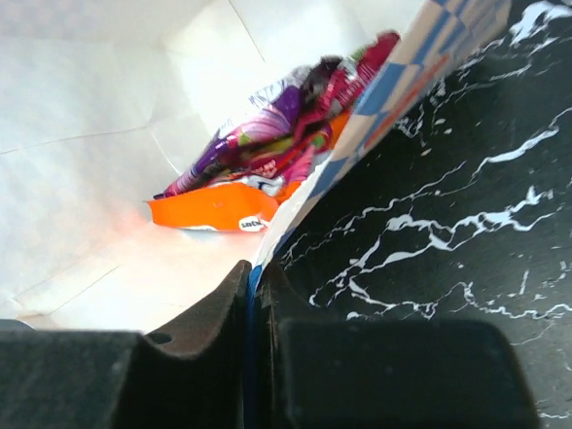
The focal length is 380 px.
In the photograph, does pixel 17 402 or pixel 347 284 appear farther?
pixel 347 284

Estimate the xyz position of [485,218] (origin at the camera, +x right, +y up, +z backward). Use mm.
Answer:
(149, -3, -286)

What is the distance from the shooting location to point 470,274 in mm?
281

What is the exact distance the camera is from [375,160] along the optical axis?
0.340m

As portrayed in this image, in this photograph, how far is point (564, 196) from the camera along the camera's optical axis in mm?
267

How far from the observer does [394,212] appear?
319mm

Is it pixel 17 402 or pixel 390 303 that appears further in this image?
pixel 390 303

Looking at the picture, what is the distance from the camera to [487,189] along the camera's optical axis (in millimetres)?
291

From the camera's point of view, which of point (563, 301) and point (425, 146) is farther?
point (425, 146)

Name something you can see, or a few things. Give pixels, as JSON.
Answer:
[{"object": "paper bag", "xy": [82, 112]}]

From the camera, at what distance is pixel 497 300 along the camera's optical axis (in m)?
0.268

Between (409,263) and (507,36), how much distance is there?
7.94 inches

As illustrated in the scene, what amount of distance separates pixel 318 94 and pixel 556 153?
0.576 feet

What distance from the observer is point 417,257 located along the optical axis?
0.301 meters

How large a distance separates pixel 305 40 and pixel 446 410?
0.345m

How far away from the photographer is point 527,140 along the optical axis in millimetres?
287

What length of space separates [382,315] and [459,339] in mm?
282

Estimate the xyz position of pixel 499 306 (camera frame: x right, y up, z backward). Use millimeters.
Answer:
(149, -65, -267)
